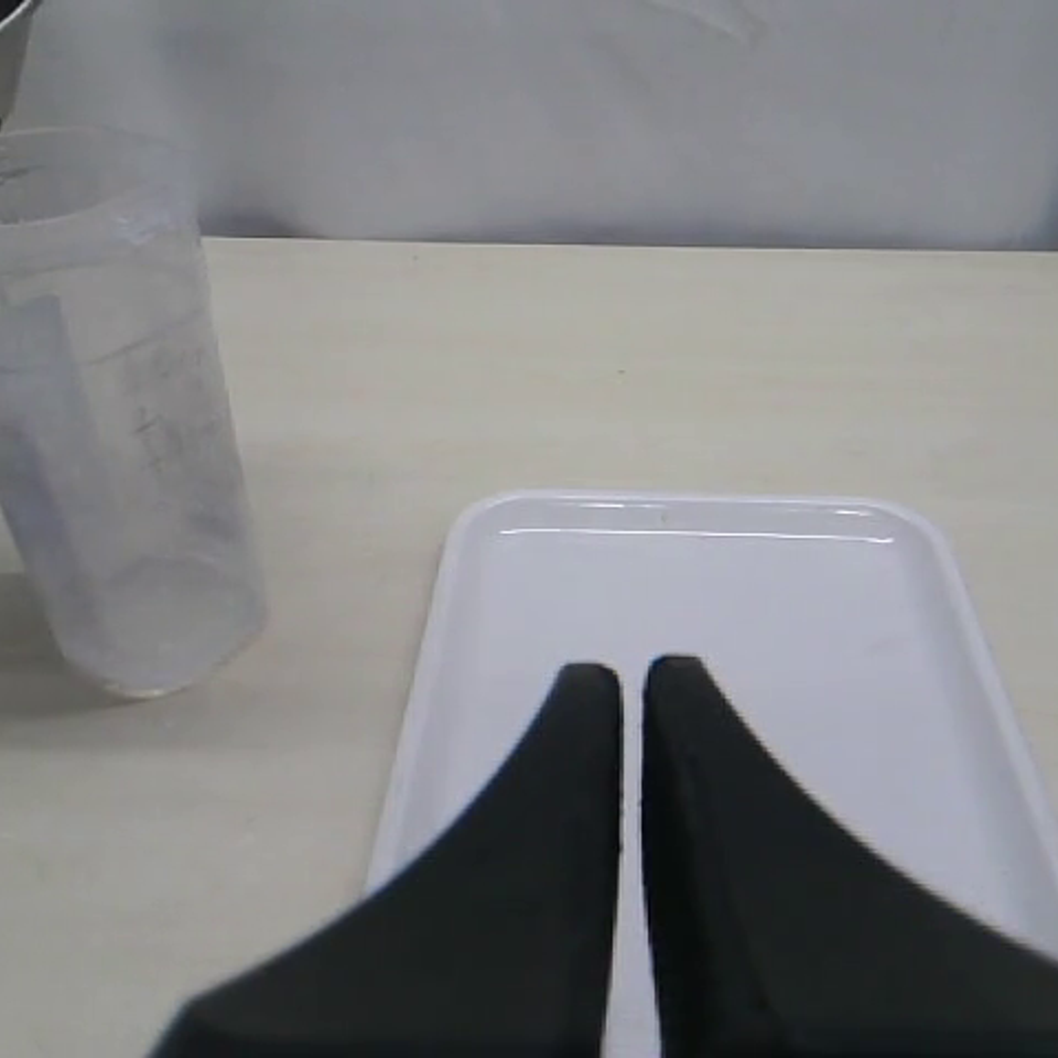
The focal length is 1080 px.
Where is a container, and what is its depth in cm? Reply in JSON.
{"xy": [100, 417], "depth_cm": 30.7}
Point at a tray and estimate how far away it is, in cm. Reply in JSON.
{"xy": [772, 574], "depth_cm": 42.7}
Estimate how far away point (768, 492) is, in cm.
47.5
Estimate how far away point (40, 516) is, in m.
0.326
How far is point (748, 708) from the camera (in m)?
0.370
